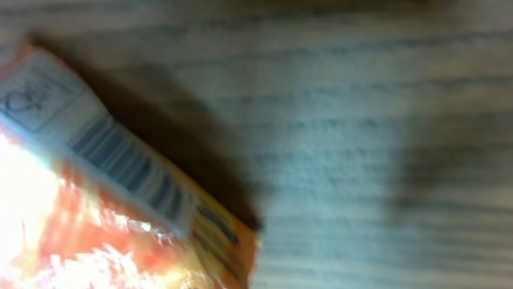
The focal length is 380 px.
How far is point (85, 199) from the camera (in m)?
0.08
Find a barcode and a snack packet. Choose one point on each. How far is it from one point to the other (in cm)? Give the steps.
Barcode: at (104, 145), depth ≈ 8.1 cm
Snack packet: at (84, 237), depth ≈ 8.2 cm
Gap across the image ≈ 2.1 cm
Depth gap = 8.2 - 8.1 = 0.1 cm
Total distance = √(gap across the image² + depth gap²) = √(2.1² + 0.1²) = 2.1 cm
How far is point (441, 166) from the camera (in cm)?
8.9
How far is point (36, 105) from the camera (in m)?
0.07
